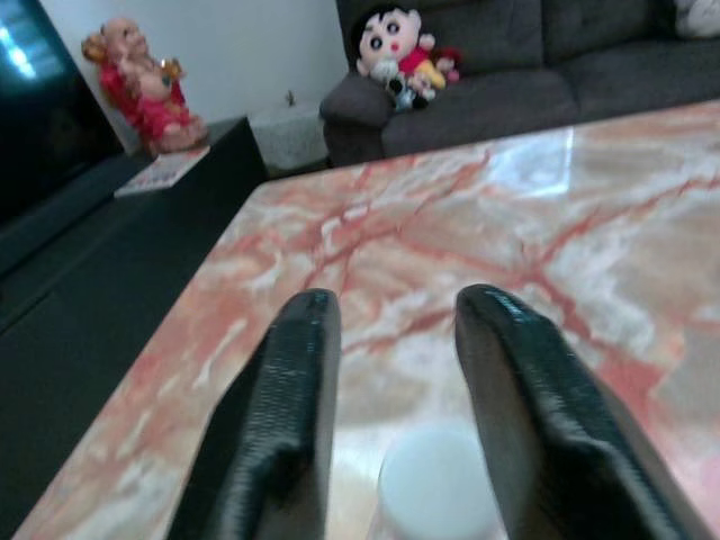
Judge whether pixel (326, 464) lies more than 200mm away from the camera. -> no
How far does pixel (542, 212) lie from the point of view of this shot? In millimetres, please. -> 429mm
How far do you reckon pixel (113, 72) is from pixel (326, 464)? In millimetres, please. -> 1717mm
